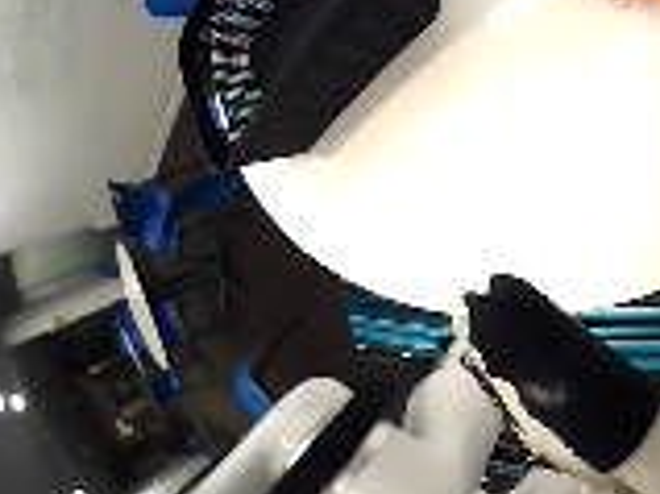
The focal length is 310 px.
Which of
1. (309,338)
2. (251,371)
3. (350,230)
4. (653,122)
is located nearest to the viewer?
(653,122)

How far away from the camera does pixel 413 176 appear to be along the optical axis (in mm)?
360

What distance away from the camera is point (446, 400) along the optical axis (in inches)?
9.16

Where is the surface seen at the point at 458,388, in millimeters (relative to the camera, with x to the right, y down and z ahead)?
(102, 123, 238)

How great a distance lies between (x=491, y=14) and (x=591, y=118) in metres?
0.152

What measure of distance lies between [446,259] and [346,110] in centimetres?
24.0

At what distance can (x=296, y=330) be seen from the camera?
2.203 meters

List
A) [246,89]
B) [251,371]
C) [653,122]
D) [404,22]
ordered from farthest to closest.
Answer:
[251,371] → [246,89] → [404,22] → [653,122]

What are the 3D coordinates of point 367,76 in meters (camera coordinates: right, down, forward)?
(0.035, -0.207, 0.356)

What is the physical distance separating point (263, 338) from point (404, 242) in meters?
2.430

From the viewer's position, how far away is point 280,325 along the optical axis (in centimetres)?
235.4

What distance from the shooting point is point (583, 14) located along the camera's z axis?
0.178 m

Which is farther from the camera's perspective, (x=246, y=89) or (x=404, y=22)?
(x=246, y=89)

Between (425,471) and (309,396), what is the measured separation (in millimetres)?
101

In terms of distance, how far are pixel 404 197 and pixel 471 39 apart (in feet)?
0.653

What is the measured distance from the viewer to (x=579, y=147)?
0.714 ft

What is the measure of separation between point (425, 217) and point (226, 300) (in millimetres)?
2820

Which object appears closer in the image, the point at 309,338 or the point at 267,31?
the point at 267,31

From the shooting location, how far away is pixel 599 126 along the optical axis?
19.8 cm

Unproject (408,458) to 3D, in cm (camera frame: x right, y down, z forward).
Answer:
(4.6, 15.3, 19.6)

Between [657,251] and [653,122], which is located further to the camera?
[657,251]

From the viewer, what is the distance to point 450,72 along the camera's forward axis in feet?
0.961

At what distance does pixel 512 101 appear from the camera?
0.253 meters
